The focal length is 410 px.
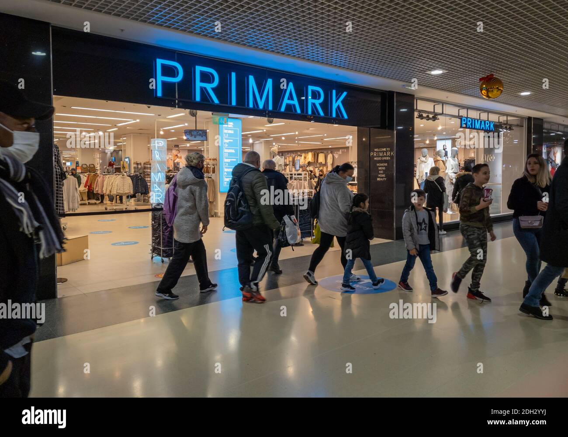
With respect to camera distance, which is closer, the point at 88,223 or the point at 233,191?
the point at 233,191

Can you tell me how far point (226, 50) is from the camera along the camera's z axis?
5.78 m

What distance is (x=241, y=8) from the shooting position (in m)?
4.46

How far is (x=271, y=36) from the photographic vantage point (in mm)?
5297

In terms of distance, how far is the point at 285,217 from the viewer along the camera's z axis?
17.1 feet

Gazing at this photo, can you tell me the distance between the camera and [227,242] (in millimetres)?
8797

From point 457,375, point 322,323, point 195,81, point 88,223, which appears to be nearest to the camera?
point 457,375

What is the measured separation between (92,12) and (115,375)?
3706 millimetres

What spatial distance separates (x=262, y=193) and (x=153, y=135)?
1675cm

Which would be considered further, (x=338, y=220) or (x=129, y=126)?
(x=129, y=126)

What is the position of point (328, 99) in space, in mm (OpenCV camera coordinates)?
(802, -2142, 7504)

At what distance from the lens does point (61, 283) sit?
5348 mm

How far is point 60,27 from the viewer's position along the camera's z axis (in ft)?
15.5

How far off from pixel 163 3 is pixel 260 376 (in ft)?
12.2

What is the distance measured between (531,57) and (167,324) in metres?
6.49

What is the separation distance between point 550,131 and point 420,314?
42.6ft

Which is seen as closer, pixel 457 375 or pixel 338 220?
pixel 457 375

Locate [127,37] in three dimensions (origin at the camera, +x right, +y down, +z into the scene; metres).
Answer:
(-1.96, -2.26, 5.20)

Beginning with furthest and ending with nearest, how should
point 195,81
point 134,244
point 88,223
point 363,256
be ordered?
point 88,223, point 134,244, point 195,81, point 363,256

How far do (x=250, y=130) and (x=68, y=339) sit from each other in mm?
14419

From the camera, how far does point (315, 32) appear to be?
518 cm

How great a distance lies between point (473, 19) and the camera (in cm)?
482

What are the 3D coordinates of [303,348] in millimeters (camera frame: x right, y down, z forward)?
(150, 1025, 3277)
